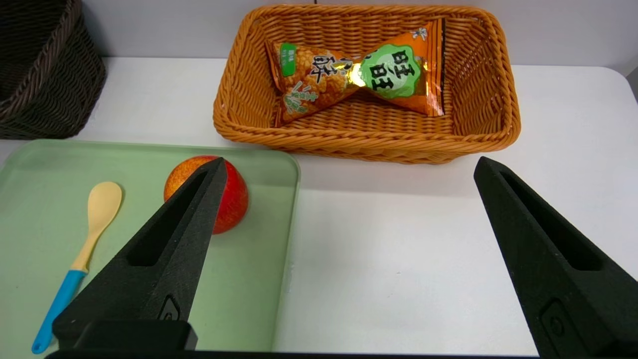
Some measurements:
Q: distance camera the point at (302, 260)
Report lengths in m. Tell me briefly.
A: The range from the camera to the point at (302, 260) is 0.335 meters.
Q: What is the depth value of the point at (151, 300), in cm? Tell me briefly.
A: In camera coordinates, the point at (151, 300) has a depth of 6.5 centimeters.
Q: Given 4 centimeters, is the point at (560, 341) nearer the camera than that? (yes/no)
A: No
